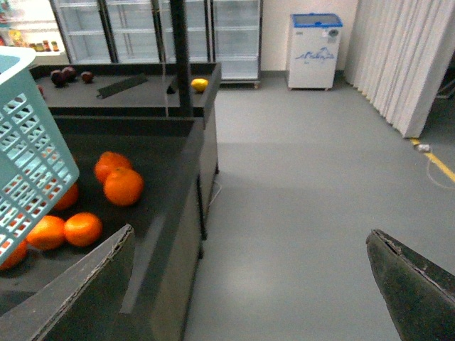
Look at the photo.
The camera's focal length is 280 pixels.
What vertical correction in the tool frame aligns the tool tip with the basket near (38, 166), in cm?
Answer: down 10.3 cm
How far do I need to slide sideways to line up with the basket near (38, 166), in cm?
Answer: left 25.2 cm
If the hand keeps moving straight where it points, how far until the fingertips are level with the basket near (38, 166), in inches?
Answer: 9.5 in
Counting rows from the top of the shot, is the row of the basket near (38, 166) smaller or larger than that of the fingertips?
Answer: smaller
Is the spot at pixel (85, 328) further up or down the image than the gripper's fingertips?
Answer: down
